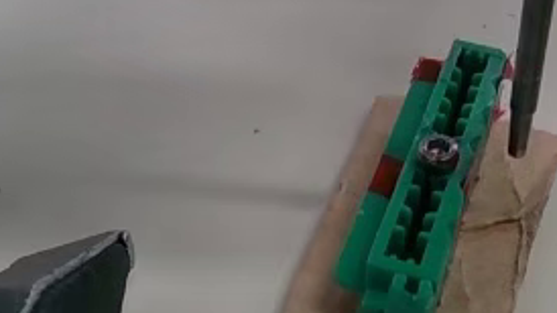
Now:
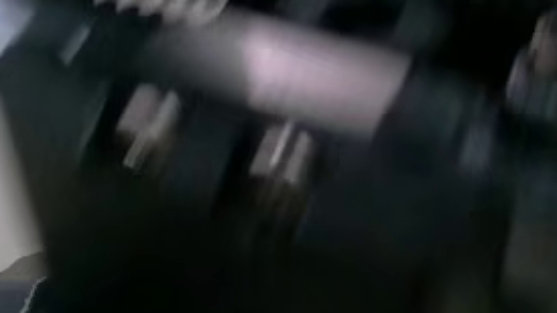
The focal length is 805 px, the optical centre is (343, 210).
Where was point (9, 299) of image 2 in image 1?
on the gripper
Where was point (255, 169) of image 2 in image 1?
out of view
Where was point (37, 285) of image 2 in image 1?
on the gripper
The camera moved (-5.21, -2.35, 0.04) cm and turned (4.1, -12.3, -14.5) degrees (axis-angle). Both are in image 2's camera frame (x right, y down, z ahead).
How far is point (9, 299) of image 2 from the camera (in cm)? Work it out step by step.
Match in image 1: it moves with the camera, so can't triangulate
Depth ≈ 7.4 cm
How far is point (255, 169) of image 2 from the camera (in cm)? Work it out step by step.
Match in image 1: out of view, so can't triangulate
Depth ≈ 6.1 cm
